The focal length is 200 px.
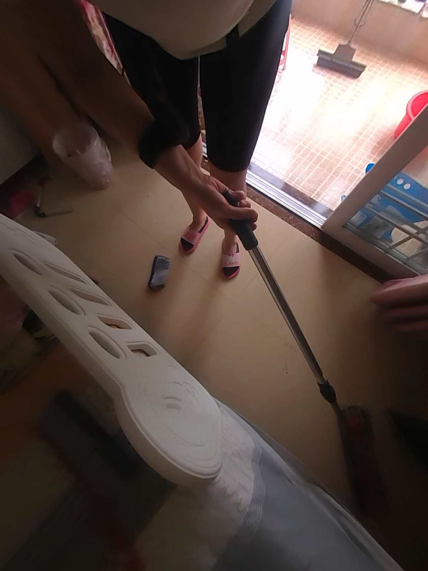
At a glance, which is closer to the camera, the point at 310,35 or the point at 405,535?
the point at 405,535

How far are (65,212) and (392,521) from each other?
87.14 inches

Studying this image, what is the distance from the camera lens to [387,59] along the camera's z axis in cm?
147.4

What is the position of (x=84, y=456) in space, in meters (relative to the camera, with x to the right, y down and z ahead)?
(-0.267, 0.354, 0.404)

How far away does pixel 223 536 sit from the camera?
381mm

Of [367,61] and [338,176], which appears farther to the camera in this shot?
[367,61]

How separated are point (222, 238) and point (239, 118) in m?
0.642

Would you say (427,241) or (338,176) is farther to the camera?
(338,176)

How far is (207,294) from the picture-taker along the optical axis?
43.09 inches

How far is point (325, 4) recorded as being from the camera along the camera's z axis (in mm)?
1534

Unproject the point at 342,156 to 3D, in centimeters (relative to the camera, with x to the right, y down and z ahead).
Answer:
(86.0, -86.4, 130.9)

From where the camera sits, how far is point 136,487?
0.415 m

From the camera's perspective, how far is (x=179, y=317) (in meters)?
1.020

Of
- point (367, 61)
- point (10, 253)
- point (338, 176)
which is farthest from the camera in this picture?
point (367, 61)

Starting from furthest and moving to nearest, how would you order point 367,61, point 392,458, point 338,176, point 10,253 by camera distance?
point 367,61 → point 338,176 → point 392,458 → point 10,253

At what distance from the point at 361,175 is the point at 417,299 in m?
0.944

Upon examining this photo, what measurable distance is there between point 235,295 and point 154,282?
459 millimetres

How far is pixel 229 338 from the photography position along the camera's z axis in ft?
3.482

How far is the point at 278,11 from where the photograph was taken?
1.295 ft

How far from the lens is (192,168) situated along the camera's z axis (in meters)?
0.347

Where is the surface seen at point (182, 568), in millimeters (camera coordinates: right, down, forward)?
(-61, 542, 376)

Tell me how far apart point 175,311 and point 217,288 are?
0.264 meters

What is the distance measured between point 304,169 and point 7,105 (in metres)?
1.842
